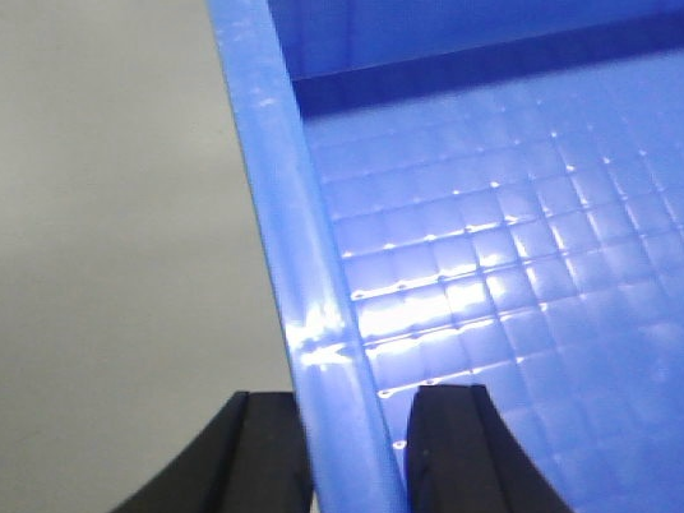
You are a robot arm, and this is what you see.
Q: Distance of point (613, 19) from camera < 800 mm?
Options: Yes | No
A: Yes
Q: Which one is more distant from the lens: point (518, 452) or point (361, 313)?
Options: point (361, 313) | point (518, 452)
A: point (361, 313)
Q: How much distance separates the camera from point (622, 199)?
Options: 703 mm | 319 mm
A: 319 mm
